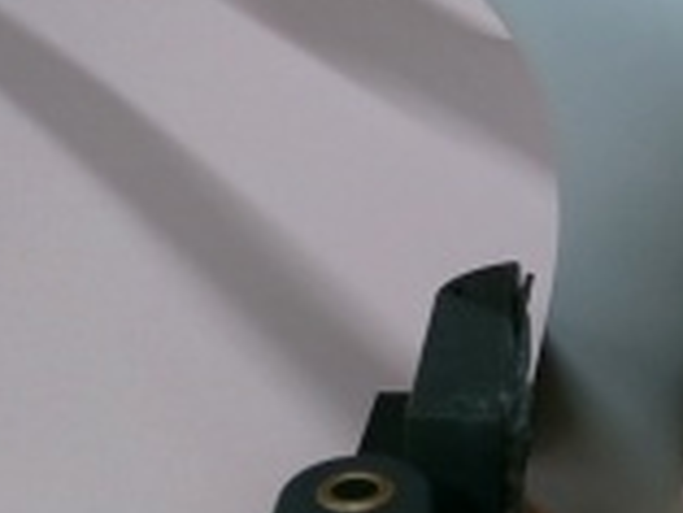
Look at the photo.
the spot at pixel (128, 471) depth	124mm
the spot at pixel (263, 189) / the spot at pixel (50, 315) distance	40mm
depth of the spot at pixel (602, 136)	71mm
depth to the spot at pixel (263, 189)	170mm
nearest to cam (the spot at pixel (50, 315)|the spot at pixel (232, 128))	The spot at pixel (50, 315)
